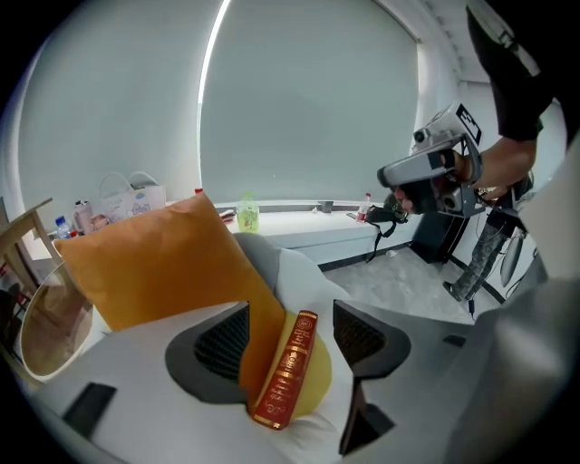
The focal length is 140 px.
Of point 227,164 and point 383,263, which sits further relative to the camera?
point 383,263

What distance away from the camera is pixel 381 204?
1190mm

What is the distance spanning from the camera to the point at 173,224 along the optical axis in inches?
9.24

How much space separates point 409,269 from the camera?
1.066m

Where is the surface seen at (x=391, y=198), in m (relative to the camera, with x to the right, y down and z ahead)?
(0.945, -0.336, 1.114)

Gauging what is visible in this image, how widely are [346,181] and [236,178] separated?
736 mm

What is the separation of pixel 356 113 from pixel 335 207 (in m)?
0.712

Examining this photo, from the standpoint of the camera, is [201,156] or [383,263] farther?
[383,263]

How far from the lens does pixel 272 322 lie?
14.77 inches

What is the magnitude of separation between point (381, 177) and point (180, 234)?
0.351 m

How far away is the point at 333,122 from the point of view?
681mm

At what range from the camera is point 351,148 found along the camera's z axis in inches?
31.66

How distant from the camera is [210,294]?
0.787 ft

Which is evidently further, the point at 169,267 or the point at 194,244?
the point at 194,244

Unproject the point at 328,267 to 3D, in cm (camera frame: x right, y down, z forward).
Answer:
(27.9, 25.9, 102.0)

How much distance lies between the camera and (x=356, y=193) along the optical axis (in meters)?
1.011

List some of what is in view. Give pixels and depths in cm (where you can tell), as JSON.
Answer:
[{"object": "green bottle", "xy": [245, 213], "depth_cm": 59.3}, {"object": "book", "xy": [285, 369]}]
